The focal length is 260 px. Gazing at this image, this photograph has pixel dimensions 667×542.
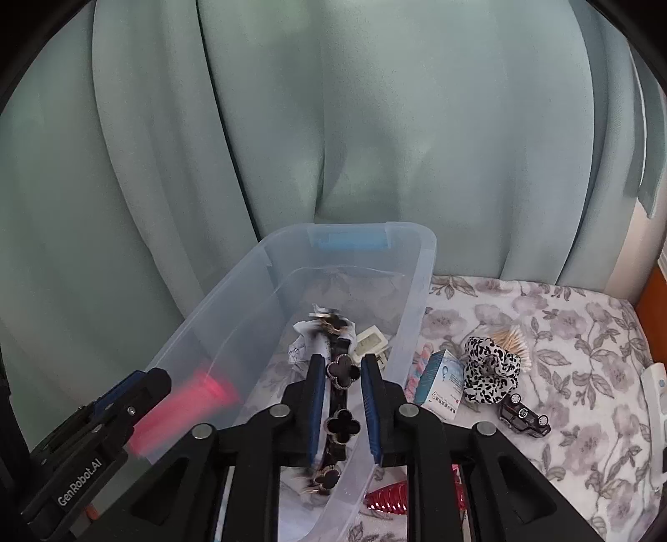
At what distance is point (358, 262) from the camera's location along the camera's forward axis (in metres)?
0.309

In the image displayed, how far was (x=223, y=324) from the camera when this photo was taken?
0.258 m

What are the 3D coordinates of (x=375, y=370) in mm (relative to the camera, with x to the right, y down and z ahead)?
(15, 30, 99)

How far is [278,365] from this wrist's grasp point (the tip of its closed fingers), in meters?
0.256

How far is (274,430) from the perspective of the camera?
2.59 inches

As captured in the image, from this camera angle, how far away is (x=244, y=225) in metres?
0.326

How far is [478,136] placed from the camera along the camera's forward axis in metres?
0.219

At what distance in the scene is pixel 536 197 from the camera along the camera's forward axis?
23.2 centimetres

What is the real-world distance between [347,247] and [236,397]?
0.235 metres

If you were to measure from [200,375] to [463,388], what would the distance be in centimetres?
28.5

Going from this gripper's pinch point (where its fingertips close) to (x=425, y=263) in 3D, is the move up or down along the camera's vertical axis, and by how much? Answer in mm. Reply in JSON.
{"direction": "up", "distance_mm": 62}

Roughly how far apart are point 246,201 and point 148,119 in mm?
186

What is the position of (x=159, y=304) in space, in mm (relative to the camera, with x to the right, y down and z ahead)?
(-252, 14, 302)

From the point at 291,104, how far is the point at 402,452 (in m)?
0.350

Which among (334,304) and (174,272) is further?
(334,304)

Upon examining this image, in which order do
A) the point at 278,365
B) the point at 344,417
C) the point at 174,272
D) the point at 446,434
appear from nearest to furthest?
1. the point at 446,434
2. the point at 344,417
3. the point at 174,272
4. the point at 278,365

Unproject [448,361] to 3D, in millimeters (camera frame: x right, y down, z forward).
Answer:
(123, 75, 261)

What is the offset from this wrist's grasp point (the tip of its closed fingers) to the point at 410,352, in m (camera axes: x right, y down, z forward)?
(0.043, -0.002, 0.018)

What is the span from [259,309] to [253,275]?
4.3cm

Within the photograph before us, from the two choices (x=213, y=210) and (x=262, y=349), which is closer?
(x=213, y=210)

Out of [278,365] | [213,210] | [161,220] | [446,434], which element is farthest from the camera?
[278,365]

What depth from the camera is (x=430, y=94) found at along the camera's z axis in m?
0.199

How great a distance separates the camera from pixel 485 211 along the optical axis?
29.0cm

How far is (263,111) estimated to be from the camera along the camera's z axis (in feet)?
0.820

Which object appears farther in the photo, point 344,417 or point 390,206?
point 390,206

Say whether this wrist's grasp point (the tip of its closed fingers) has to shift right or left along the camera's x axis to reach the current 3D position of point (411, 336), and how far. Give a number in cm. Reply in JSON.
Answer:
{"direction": "right", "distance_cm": 4.5}

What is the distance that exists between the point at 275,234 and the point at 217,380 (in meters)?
0.190
